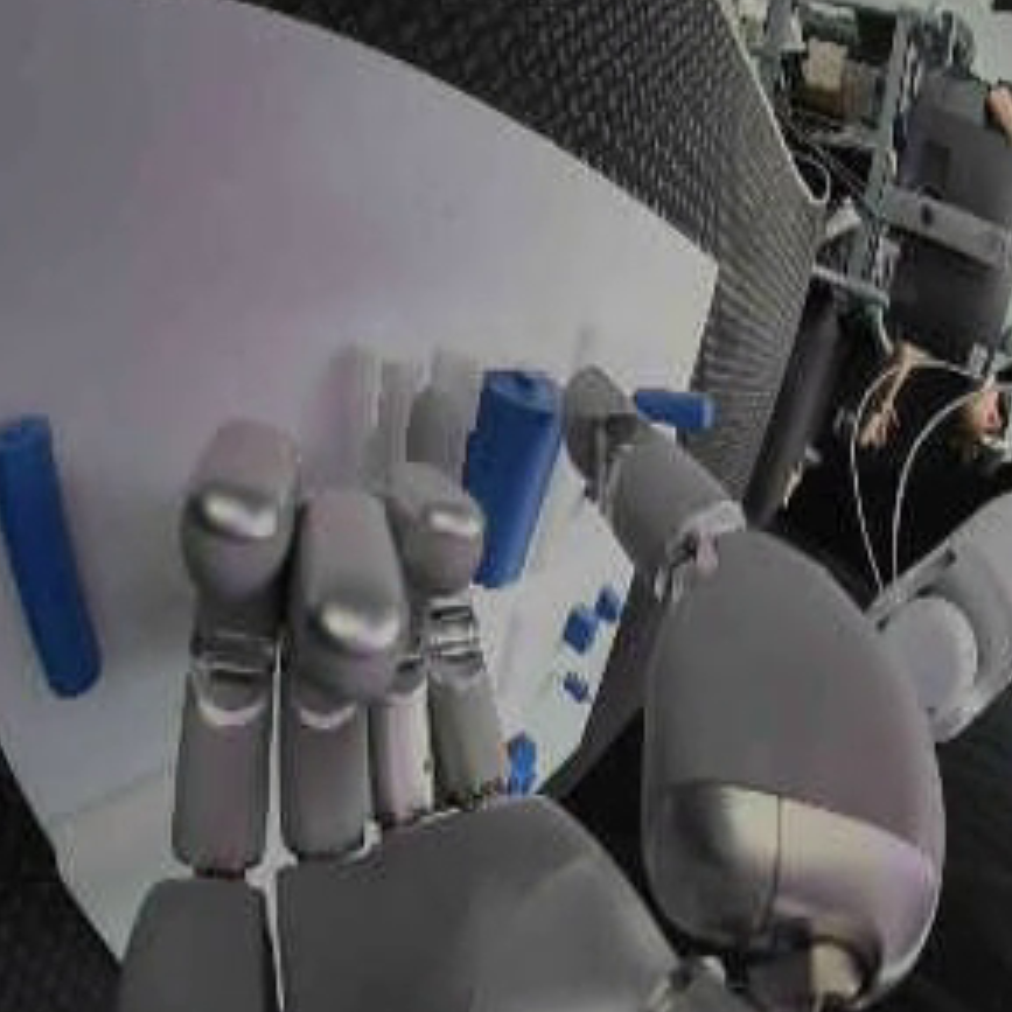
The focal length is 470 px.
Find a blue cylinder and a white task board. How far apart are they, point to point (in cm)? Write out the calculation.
Blue cylinder: pixel (509, 446), depth ≈ 14.7 cm
White task board: pixel (138, 218), depth ≈ 7.1 cm
Gap in the image plane ≈ 8.3 cm
Depth gap = 14.7 - 7.1 = 7.6 cm
Distance = √(gap in the image plane² + depth gap²) = √(8.3² + 7.6²) = 11.3 cm
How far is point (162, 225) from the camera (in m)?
0.076
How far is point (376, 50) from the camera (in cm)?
9.7
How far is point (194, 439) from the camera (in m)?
0.099
